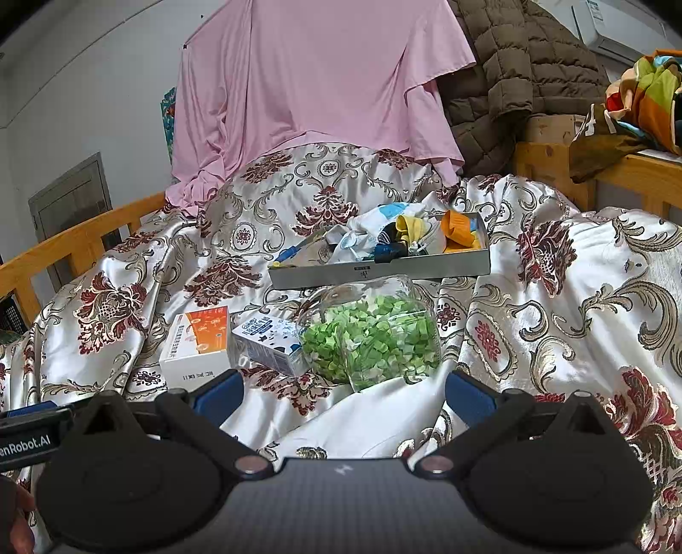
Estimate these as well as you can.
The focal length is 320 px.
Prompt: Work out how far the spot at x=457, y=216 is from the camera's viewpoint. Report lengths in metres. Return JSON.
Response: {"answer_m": 0.537}

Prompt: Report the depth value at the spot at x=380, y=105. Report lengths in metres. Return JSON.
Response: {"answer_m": 1.020}

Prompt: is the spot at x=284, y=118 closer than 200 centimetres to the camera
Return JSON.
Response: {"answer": true}

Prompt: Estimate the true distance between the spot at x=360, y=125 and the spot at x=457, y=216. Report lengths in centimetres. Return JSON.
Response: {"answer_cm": 71.4}

